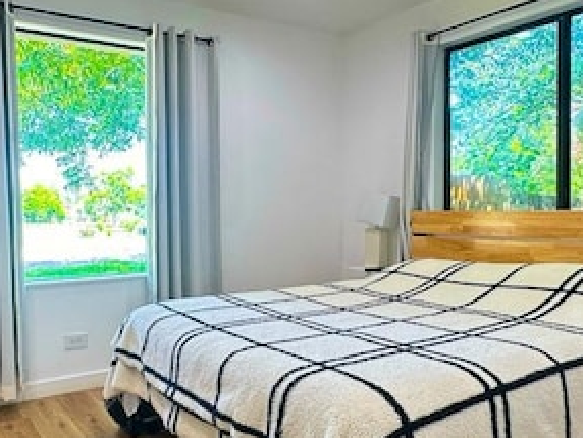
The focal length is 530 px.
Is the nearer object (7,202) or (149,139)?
(7,202)

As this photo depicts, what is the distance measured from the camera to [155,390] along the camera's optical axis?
216 centimetres

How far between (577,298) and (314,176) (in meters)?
2.25

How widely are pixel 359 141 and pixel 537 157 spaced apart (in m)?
1.35

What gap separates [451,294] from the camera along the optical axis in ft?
9.09

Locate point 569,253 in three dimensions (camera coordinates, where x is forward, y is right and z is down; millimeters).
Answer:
(2950, 1384, 177)

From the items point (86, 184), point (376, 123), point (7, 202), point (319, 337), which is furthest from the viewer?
point (376, 123)

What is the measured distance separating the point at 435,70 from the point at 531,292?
174 centimetres

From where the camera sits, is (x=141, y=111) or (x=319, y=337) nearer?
(x=319, y=337)

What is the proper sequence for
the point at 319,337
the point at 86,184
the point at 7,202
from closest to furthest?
the point at 319,337, the point at 7,202, the point at 86,184

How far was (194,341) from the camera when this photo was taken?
6.48 feet

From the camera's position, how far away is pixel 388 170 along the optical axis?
13.4 feet

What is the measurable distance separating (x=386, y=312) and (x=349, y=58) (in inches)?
102

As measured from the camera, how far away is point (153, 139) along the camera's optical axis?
3287mm

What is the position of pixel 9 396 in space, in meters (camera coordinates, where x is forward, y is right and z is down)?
(2.69, -1.54, 0.96)

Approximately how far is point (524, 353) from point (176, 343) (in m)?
1.21

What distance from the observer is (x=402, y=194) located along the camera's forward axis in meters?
3.82

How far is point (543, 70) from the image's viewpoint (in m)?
3.34

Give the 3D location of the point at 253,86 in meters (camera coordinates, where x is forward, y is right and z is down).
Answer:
(3.93, -0.31, -0.98)

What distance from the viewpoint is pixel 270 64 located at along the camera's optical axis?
4.02m

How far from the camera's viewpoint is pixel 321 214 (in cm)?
436

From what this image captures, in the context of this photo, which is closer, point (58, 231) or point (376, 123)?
point (58, 231)

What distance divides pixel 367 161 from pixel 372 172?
0.09 meters
